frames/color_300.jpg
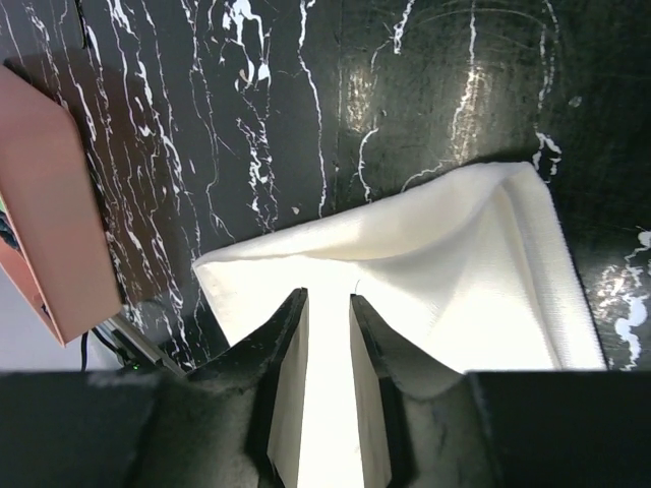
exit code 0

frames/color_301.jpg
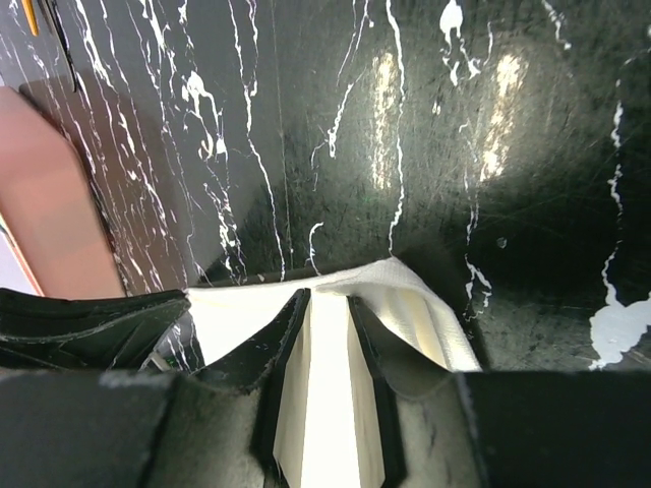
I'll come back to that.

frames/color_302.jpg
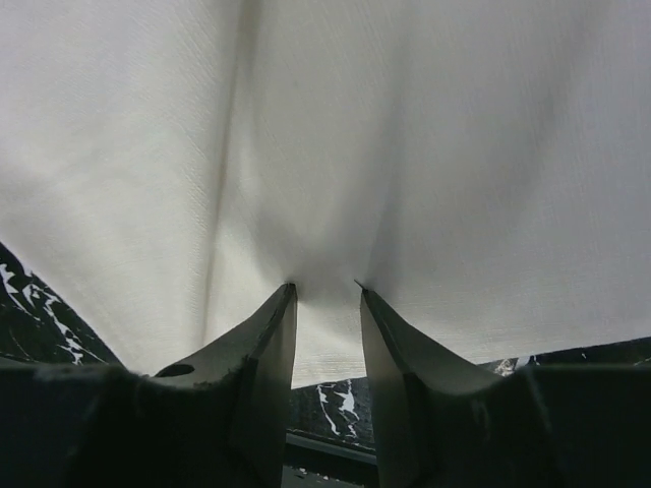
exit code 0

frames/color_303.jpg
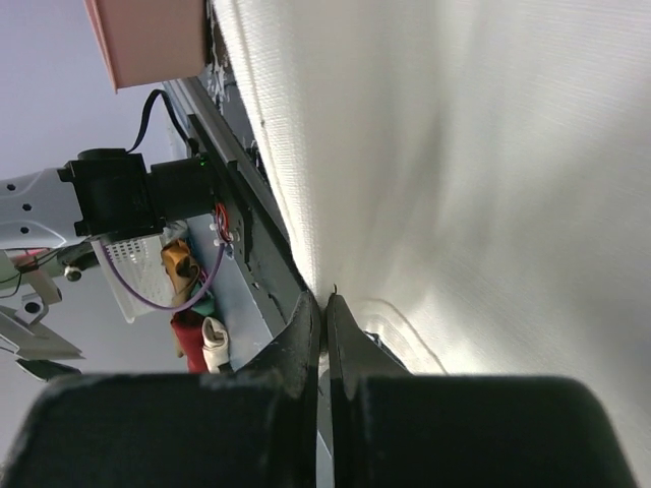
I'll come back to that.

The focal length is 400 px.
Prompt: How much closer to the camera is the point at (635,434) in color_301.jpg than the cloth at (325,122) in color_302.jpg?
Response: 86mm.

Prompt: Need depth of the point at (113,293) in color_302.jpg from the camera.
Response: 173mm.

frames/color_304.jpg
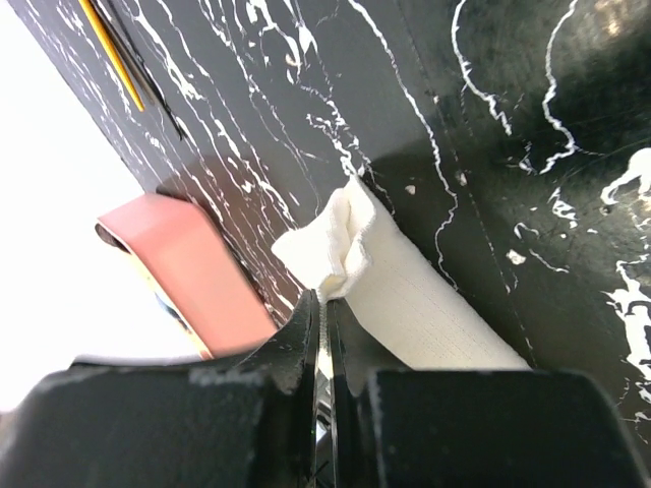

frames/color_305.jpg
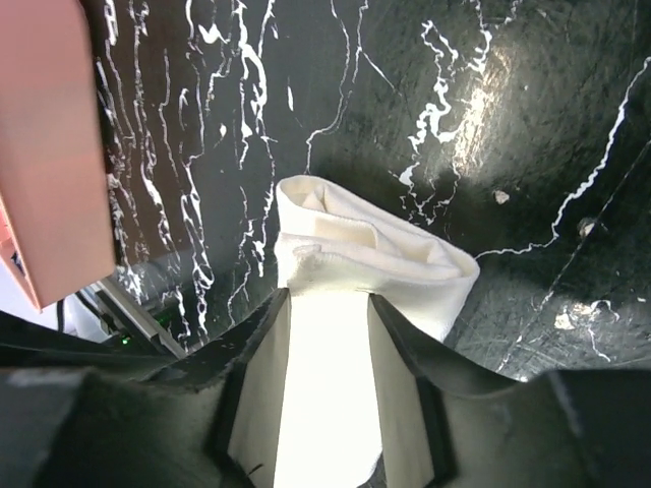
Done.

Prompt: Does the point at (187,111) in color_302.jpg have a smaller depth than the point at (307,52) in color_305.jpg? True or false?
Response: True.

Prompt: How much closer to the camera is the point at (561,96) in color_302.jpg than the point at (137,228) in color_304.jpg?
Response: 308mm.

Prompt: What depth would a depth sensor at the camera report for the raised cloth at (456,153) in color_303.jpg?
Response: 132mm.

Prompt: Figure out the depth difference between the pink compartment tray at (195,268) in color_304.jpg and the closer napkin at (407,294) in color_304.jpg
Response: 247mm.

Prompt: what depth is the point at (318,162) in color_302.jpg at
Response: 124mm.

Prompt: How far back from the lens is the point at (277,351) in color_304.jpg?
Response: 88mm.

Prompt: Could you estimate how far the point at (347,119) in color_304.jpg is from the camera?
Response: 169mm.

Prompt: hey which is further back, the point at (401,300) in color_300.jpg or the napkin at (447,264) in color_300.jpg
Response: The point at (401,300) in color_300.jpg.

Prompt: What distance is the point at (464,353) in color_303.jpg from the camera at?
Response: 153mm.

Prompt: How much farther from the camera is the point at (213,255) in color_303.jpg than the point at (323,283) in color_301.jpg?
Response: 445mm.

